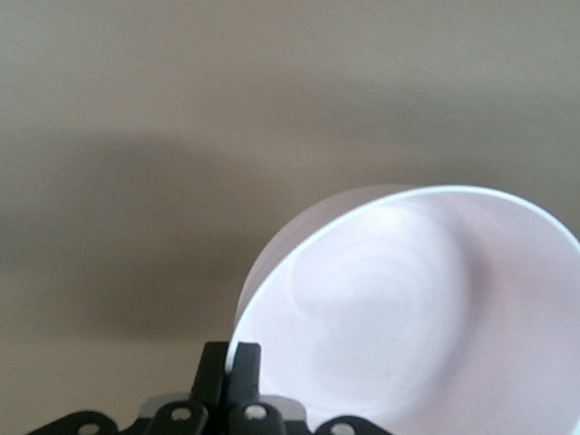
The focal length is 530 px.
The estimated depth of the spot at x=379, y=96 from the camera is 297 mm.
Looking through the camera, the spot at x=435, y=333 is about 201 mm away.
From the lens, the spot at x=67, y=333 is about 298 mm away.
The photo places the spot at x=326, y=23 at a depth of 281 mm.
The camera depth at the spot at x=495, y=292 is 193 mm.
